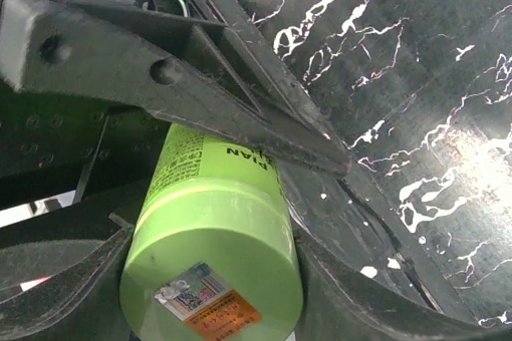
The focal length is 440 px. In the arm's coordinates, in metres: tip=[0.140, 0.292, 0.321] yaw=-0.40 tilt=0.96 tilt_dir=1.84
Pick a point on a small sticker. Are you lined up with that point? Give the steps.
Small sticker: pixel (198, 297)
Where the gripper would land if it went straight down: (447, 152)
Offset right in the image: about 0.021 m, after correcting for the viewing angle (in raw pixels, the point is left of the landing spot)
Offset up in the image: about -0.005 m
Image right, in the arm's axes = (cos(yaw), sin(yaw)) = (cos(-0.40), sin(-0.40)) = (0.921, -0.389)
Image up, in the arm's axes = (-sin(yaw), cos(yaw)) = (0.389, 0.921)
Move = offset right * image right + offset up * image up = 0.021 * (0.921, -0.389) + (-0.005) * (0.389, 0.921) = (0.017, -0.013) m
Goal = tip + move = (0.140, 0.292) + (0.017, -0.013) = (0.157, 0.279) m
Distance to move = sqrt(0.017^2 + (-0.013)^2) = 0.021 m
Lined up (within 0.02 m)? 0.021 >= 0.02, so no
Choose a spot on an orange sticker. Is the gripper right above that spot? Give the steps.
Orange sticker: pixel (228, 315)
Where the gripper would land if it went straight down: (447, 152)
Offset right in the image: about 0.026 m, after correcting for the viewing angle (in raw pixels, the point is left of the landing spot)
Offset up in the image: about -0.011 m
Image right, in the arm's axes = (cos(yaw), sin(yaw)) = (cos(-0.40), sin(-0.40)) = (0.921, -0.389)
Image up, in the arm's axes = (-sin(yaw), cos(yaw)) = (0.389, 0.921)
Move = offset right * image right + offset up * image up = 0.026 * (0.921, -0.389) + (-0.011) * (0.389, 0.921) = (0.020, -0.020) m
Goal = tip + move = (0.140, 0.292) + (0.020, -0.020) = (0.160, 0.272) m
Distance to move = sqrt(0.020^2 + (-0.020)^2) = 0.028 m
Lined up (within 0.02 m)? 0.028 >= 0.02, so no
